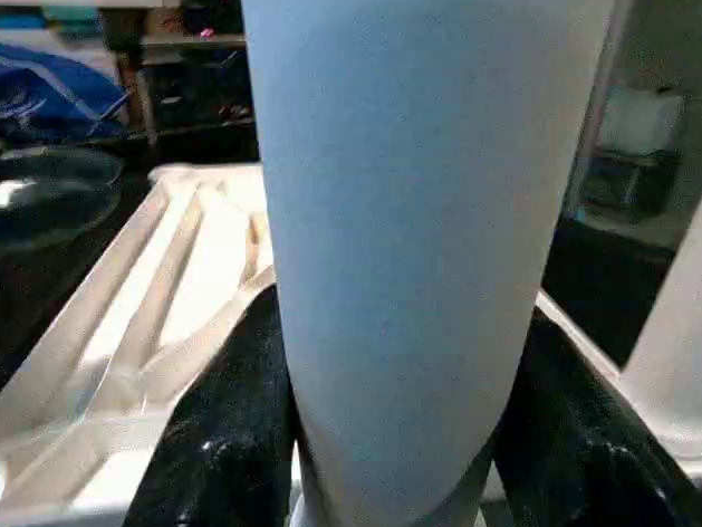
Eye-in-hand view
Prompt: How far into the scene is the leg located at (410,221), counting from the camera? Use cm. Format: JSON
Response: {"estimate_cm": 4.9}

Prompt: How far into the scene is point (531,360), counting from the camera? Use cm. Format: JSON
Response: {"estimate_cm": 7.2}

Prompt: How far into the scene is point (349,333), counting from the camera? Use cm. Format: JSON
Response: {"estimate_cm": 5.7}

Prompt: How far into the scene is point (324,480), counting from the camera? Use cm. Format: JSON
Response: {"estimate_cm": 7.4}

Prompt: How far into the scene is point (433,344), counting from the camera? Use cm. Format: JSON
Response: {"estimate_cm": 5.6}

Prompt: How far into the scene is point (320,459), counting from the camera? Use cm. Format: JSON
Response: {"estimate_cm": 7.2}

